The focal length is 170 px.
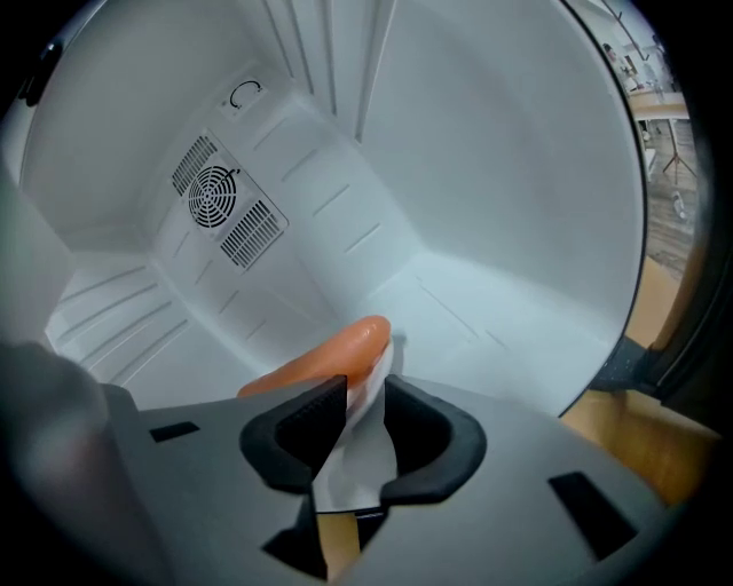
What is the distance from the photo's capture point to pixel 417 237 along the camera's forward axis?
20.9 cm

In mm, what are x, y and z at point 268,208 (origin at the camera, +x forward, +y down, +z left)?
(187, -102, 120)

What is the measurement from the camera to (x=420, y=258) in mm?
218

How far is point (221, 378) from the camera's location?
0.204 meters

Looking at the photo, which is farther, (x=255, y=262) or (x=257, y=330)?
(x=257, y=330)

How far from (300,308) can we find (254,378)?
166mm

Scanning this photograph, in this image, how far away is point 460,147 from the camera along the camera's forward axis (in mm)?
65

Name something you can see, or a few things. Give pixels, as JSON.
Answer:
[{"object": "plate", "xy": [369, 393]}]

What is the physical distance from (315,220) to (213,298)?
20.2 centimetres

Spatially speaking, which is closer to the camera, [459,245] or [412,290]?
[459,245]

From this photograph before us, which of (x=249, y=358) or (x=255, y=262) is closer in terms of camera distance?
(x=255, y=262)

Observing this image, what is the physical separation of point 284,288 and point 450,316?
20.6 cm

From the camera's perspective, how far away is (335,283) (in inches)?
9.08

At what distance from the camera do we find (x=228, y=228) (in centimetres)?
18.7

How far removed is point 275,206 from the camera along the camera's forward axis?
0.187 m

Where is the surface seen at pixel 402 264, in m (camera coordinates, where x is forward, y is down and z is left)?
(0.227, -0.035, -0.050)

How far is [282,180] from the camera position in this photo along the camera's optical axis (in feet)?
0.578

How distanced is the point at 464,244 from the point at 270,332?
11.00 inches
